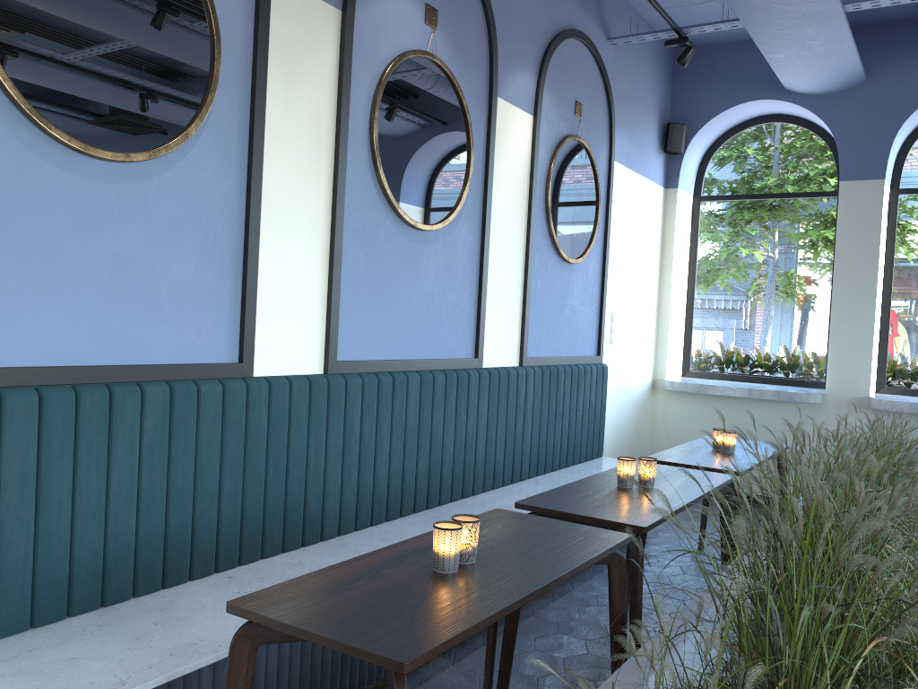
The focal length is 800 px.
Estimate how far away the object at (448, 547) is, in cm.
207.3
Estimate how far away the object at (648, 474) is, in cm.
334.0
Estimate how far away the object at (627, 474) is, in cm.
331.3
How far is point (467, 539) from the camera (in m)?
2.119
